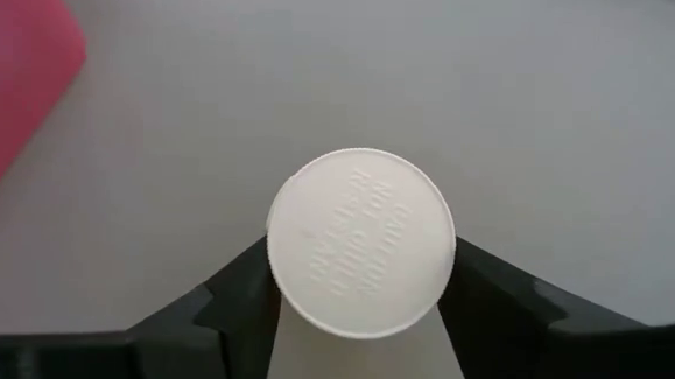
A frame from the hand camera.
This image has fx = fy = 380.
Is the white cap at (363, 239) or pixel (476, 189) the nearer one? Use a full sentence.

Depth-wise, of the white cap at (363, 239) and pixel (476, 189), the nearer is the white cap at (363, 239).

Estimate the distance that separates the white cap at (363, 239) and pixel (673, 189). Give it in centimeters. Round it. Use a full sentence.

Taking depth into account, the white cap at (363, 239) and pixel (673, 189) are 16 centimeters apart.

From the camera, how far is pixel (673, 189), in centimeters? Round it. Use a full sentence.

The range from the camera to pixel (673, 189) is 17 centimeters.

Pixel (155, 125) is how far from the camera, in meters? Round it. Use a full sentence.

The distance from the camera to pixel (155, 125) is 0.17 meters.

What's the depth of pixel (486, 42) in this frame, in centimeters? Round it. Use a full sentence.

The distance from the camera to pixel (486, 42) is 19 centimeters.

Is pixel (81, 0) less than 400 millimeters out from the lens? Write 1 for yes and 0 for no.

1

